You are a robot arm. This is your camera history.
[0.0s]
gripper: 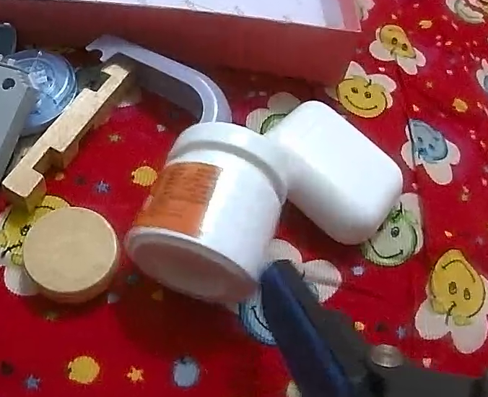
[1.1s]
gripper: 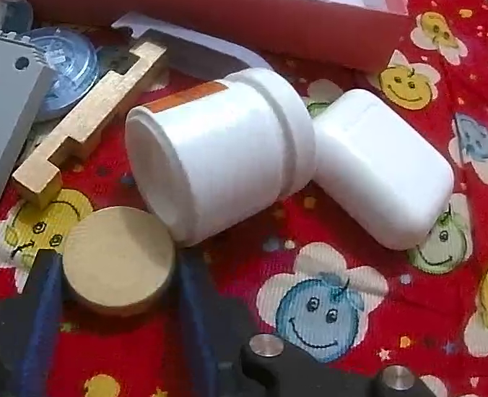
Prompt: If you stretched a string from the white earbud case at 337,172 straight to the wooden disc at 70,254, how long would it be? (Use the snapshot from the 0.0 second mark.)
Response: 9.5 cm

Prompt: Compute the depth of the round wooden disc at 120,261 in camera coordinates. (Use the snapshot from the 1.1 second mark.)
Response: 11.5 cm

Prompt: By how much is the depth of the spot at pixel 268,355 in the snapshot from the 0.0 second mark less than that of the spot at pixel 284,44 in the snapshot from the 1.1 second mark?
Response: 3.6 cm

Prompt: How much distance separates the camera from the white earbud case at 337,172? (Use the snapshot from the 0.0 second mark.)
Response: 15.8 cm

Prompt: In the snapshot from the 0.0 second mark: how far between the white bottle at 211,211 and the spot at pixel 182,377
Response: 5.3 cm

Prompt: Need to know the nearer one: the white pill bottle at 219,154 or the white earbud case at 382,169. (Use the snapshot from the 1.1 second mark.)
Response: the white pill bottle

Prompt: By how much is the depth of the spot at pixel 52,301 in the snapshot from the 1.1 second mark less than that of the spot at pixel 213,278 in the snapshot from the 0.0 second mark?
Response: 2.4 cm

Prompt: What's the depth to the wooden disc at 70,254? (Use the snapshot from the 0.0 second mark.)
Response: 12.8 cm

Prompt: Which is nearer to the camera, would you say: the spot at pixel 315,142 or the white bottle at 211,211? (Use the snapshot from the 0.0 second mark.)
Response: the white bottle at 211,211

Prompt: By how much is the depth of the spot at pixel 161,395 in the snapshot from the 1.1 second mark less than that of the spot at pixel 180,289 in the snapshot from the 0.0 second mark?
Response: 2.2 cm

